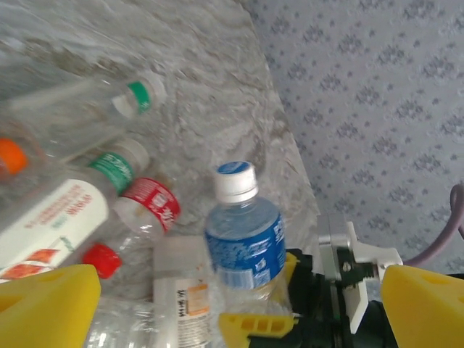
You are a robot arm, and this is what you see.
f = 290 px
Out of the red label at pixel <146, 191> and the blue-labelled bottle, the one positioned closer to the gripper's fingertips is the blue-labelled bottle.
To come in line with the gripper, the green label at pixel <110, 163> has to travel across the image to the right.
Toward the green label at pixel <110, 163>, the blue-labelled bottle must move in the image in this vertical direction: up.
